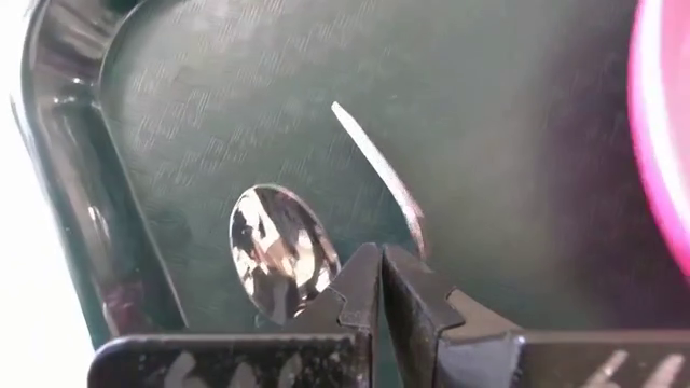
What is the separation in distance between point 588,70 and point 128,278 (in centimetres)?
19.1

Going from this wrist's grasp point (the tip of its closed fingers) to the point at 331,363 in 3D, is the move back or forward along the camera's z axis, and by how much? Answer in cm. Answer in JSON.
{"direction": "back", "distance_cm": 7.4}

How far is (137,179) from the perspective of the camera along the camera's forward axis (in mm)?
146

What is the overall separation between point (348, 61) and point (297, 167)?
4.8cm

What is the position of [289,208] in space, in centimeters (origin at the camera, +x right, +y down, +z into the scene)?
(-2.2, 0.4, 13.3)

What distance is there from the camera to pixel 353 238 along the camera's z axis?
0.434 feet

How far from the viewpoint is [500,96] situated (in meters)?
0.13

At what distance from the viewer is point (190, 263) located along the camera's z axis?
138 millimetres

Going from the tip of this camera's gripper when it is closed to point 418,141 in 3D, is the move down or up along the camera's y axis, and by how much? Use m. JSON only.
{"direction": "up", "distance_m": 0.041}

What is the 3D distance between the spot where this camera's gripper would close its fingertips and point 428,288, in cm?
3.7

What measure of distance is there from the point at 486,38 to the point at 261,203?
11.0 cm

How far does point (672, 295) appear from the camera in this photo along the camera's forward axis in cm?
11.8

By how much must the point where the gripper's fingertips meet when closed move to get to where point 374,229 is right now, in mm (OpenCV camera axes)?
(0, -7, 22)

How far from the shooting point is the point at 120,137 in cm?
15.0

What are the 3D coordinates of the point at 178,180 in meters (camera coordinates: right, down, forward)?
(-0.070, -0.007, 0.144)

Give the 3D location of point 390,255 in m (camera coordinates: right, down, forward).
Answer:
(0.011, 0.016, 0.093)

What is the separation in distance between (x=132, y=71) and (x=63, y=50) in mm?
29

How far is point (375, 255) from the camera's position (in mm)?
94

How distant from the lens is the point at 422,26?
14.1 centimetres

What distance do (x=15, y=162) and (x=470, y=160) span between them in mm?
195

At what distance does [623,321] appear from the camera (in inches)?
4.66
